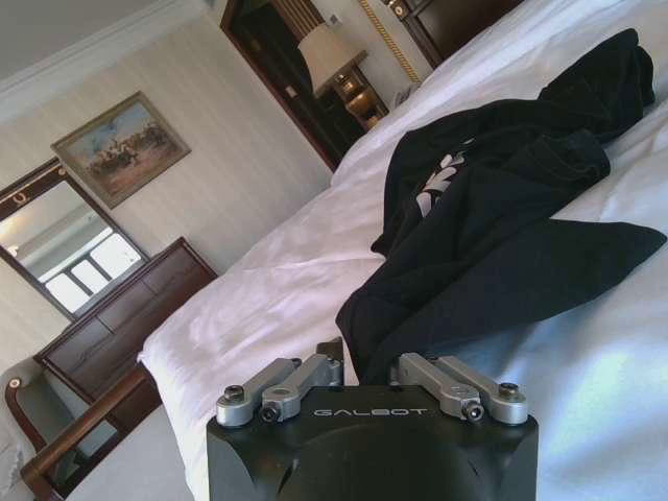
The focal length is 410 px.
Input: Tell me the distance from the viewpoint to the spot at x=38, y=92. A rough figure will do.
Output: 300 centimeters
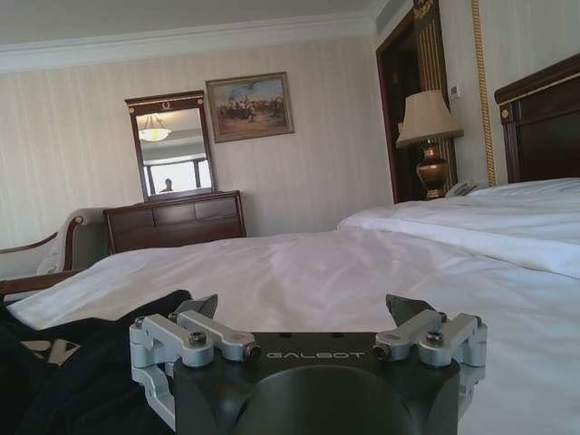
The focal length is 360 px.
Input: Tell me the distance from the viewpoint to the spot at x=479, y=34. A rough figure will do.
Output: 206 centimeters
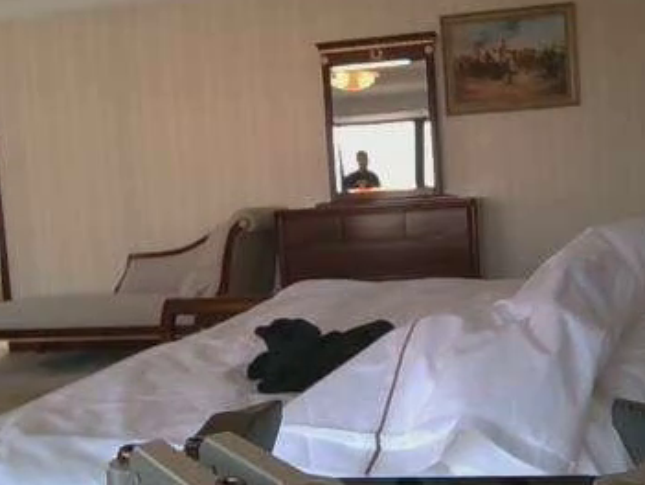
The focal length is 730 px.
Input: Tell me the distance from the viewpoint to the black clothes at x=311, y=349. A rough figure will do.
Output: 123 centimeters
